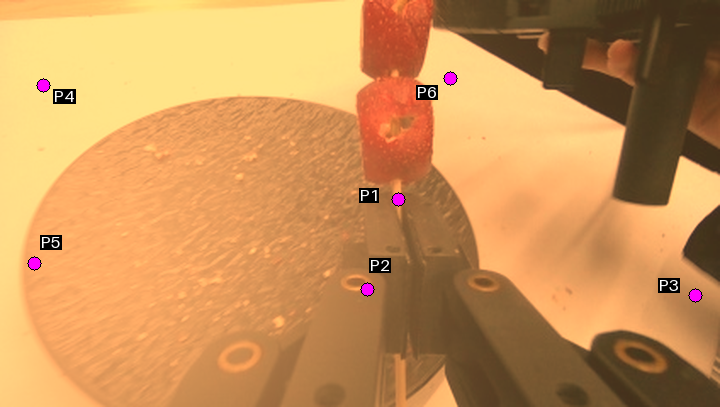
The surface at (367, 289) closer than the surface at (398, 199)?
yes

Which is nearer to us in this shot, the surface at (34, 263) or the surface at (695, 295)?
surface at (34, 263)

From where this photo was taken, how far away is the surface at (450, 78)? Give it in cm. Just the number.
40

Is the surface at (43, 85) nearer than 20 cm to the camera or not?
no

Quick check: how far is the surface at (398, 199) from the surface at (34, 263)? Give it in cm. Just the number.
14

